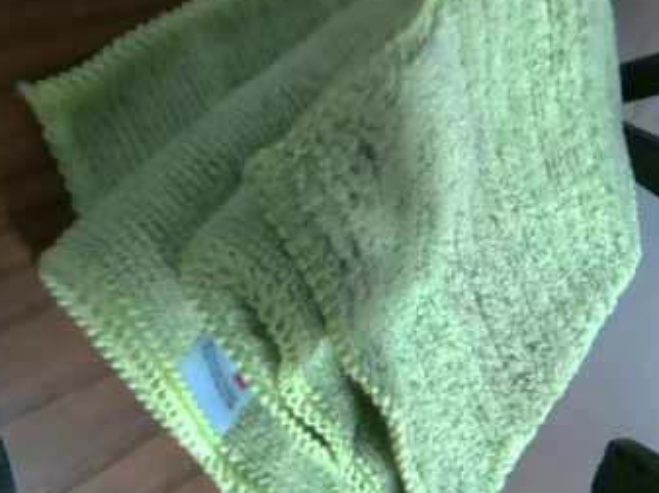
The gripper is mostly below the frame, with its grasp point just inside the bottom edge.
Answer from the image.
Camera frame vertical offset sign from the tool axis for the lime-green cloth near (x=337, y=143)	Up.
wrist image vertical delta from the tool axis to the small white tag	5 millimeters up.
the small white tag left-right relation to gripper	Left.
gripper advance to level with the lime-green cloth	27 millimeters.
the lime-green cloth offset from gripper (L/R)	8 millimeters to the right.
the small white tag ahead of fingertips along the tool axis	16 millimeters.
